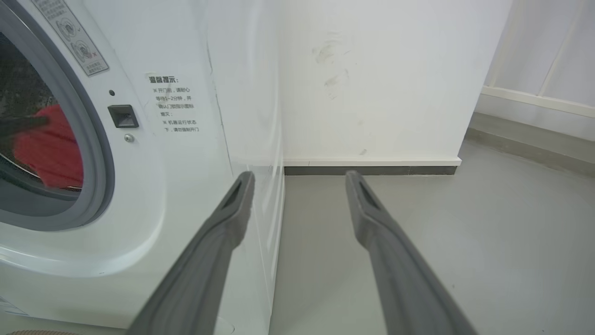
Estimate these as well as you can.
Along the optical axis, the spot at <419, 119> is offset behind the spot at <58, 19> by 25.4 inches.
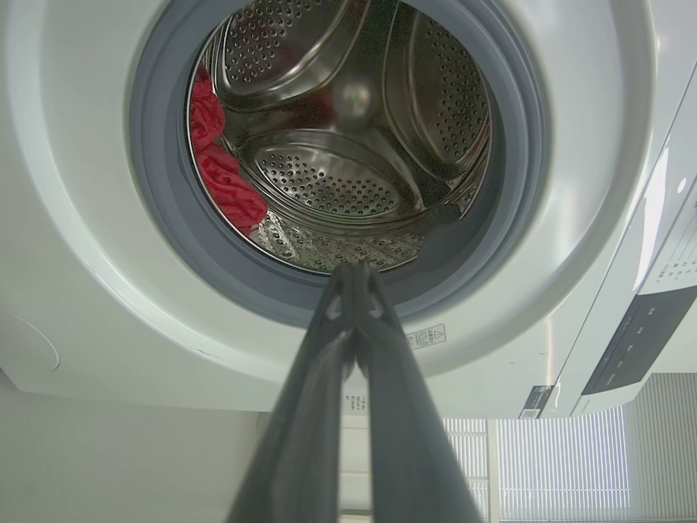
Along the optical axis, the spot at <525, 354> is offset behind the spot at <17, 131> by 3.8 inches.
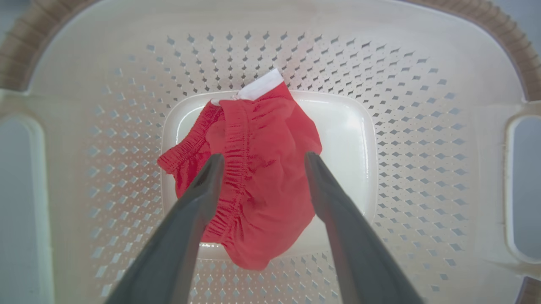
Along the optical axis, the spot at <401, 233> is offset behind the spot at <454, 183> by 1.8 inches.
